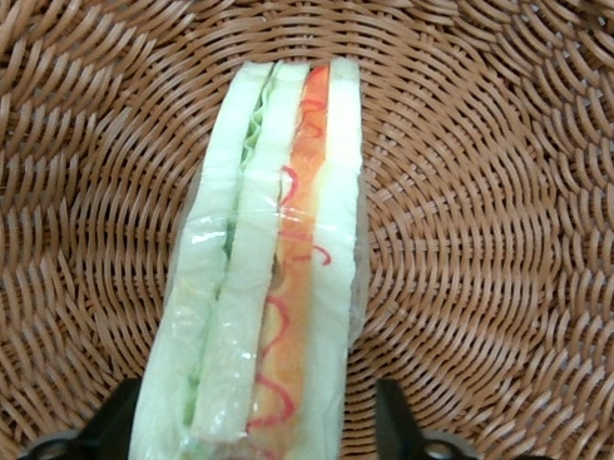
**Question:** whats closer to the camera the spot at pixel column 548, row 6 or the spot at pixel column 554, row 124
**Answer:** spot at pixel column 548, row 6

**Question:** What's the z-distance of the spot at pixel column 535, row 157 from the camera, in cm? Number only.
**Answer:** 21.2

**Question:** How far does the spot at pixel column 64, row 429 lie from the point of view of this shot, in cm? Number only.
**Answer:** 20.2

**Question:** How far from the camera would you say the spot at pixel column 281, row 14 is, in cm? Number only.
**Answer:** 20.4

